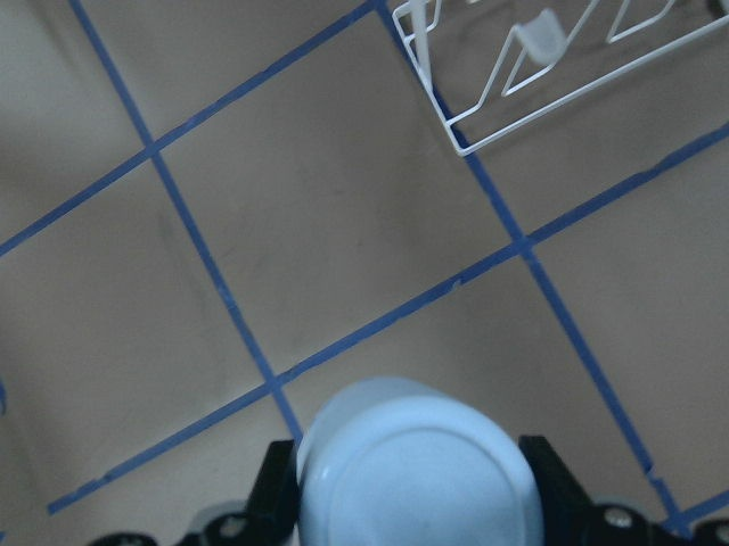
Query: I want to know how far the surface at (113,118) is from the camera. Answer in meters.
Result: 0.493m.
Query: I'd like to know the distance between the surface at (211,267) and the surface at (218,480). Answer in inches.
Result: 7.4in.
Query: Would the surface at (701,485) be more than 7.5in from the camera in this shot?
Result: Yes.
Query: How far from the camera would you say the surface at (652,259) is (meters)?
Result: 0.409m.
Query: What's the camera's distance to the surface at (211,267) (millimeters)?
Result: 472mm.
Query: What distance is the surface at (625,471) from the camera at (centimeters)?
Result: 40.9cm.
